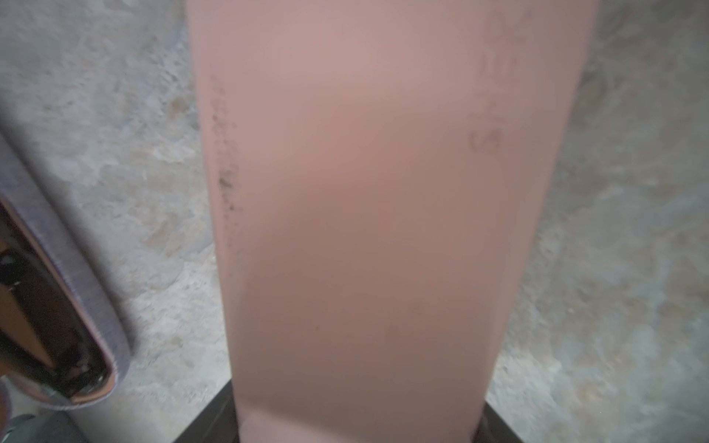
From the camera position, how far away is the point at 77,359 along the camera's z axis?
117mm

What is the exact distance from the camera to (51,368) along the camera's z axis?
11.7 centimetres

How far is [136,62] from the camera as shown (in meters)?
0.090

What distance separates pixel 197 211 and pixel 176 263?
28mm

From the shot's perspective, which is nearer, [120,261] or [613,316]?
[613,316]

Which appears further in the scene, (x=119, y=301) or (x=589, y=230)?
(x=119, y=301)

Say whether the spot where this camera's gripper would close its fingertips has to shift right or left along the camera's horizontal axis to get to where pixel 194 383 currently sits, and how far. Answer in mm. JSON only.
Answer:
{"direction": "left", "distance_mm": 85}

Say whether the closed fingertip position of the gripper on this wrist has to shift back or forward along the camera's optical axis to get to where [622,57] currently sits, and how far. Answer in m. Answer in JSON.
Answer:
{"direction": "back", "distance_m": 0.027}

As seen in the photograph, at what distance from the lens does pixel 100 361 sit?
0.117 metres

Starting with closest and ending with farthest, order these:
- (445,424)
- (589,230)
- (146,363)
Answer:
(445,424), (589,230), (146,363)

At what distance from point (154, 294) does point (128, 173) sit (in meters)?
0.055

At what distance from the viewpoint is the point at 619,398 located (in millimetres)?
98

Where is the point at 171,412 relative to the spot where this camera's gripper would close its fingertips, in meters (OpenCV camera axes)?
(-0.105, 0.051, 0.054)

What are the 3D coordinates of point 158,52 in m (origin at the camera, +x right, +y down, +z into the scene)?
(-0.066, -0.059, 0.088)

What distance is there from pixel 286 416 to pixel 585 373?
115 millimetres

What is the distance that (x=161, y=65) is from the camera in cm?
8.9

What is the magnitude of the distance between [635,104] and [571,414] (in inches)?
4.40

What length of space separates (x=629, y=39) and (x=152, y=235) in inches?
6.97

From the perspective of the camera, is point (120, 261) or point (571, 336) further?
point (120, 261)

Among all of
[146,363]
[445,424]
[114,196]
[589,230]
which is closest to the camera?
[445,424]

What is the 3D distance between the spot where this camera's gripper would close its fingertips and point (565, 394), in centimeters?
9.1

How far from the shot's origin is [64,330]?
4.39 inches

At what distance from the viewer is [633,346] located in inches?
3.60

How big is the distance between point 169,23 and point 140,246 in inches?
3.40

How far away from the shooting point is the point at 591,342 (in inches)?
3.69

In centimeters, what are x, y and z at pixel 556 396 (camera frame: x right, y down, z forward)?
(8.8, 6.4, 10.3)

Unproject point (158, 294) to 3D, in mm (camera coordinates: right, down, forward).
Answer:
(-92, 29, 122)
